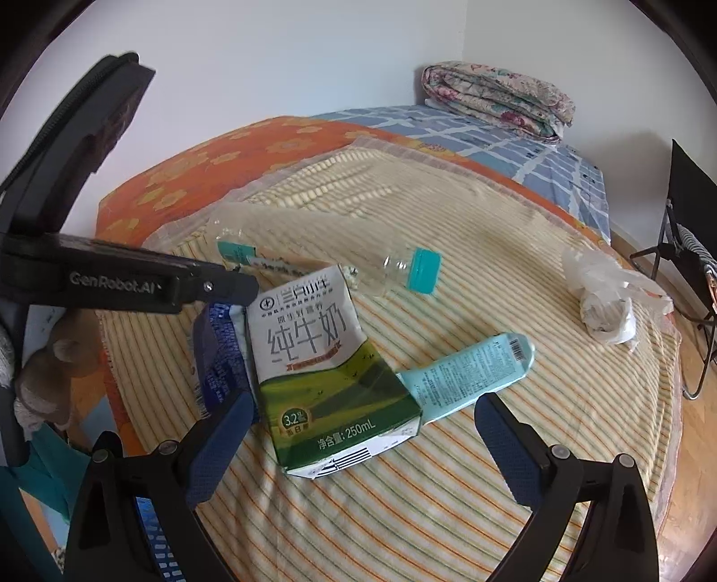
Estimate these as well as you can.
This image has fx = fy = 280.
[INFO] the point at (281,540) distance to camera: 4.3 inches
[INFO] camera depth of the point at (550,193): 18.5 inches
[INFO] distance camera to the point at (498,203): 12.6 inches
[INFO] the point at (204,274) z-depth: 4.5 inches
[INFO] farther of the point at (546,181) and the point at (161,446): the point at (546,181)
